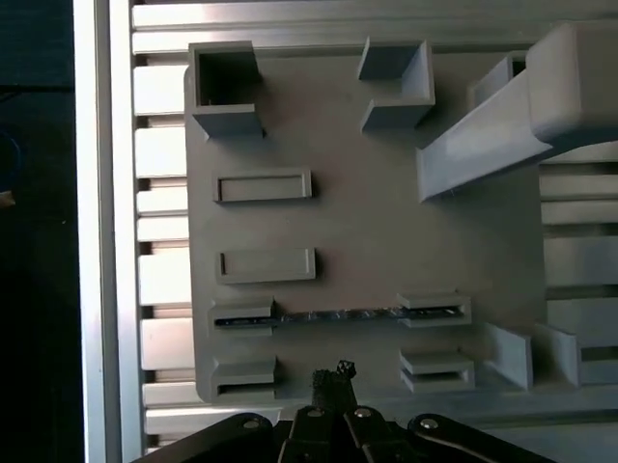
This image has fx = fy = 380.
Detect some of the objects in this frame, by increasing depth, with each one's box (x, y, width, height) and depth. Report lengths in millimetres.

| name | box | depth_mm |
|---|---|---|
| gray corner bracket | [418, 21, 200, 180] | 97 |
| gray corner bracket | [469, 54, 56, 55] | 198 |
| gray corner bracket | [532, 323, 49, 64] | 205 |
| gray corner bracket | [485, 323, 49, 67] | 208 |
| gray corner bracket | [357, 38, 78, 93] | 214 |
| gray corner bracket | [187, 41, 76, 97] | 222 |
| gray fixture board | [184, 48, 362, 355] | 232 |

